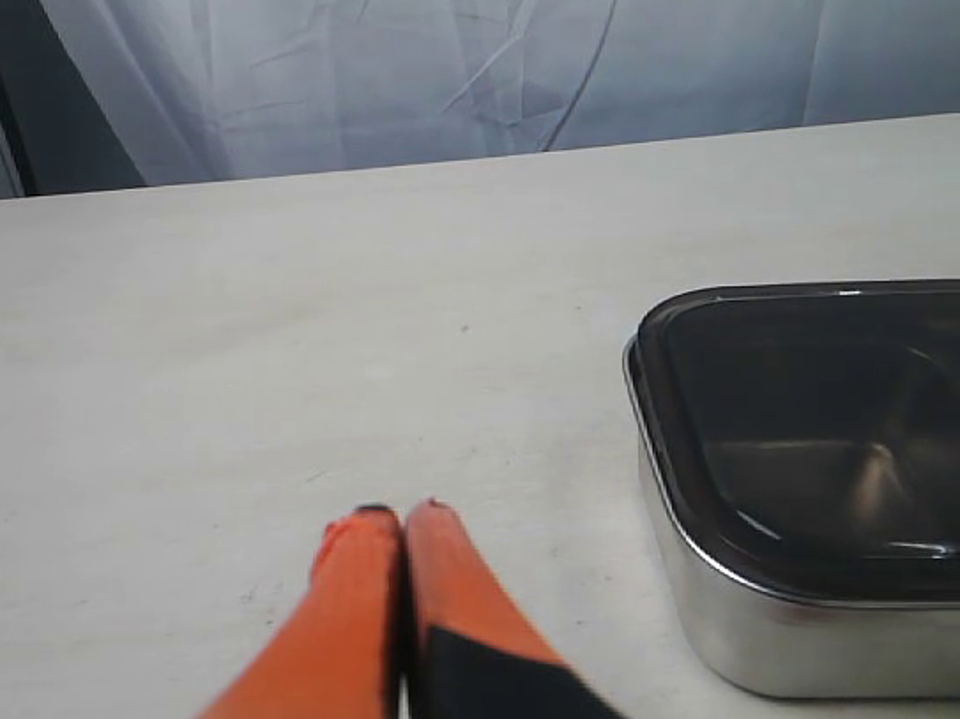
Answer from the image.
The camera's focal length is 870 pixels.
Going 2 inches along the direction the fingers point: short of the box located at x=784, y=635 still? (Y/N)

Y

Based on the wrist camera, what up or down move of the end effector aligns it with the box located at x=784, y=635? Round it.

down by 4 inches

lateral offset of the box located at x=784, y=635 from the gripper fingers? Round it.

right by 5 inches

